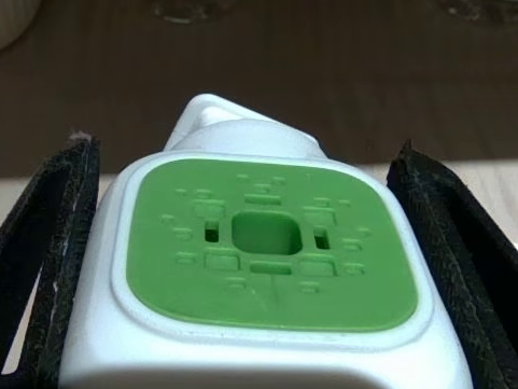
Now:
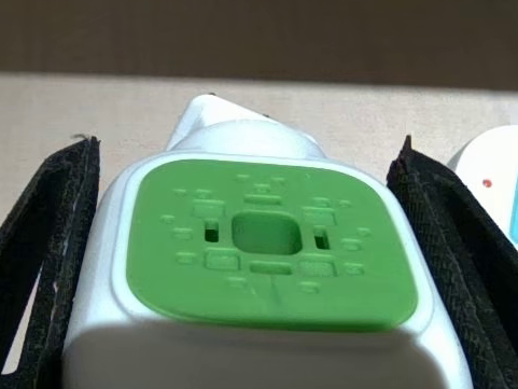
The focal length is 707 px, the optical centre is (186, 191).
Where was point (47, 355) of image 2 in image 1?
on the gripper
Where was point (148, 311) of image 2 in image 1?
moved
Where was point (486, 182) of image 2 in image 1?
hidden
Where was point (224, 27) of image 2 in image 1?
[87, 128]
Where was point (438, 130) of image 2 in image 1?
hidden
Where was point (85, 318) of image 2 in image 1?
on the gripper
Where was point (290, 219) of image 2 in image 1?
on the gripper
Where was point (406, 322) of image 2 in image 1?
on the gripper
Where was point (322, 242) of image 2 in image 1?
on the gripper
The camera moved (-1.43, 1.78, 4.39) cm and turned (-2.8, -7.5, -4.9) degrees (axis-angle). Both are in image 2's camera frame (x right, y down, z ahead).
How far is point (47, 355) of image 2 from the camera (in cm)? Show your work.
Match in image 1: it moves with the camera, so can't triangulate
Depth ≈ 7.3 cm
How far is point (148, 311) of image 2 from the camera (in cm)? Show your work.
Match in image 1: it moved, so can't triangulate
Depth ≈ 6.7 cm
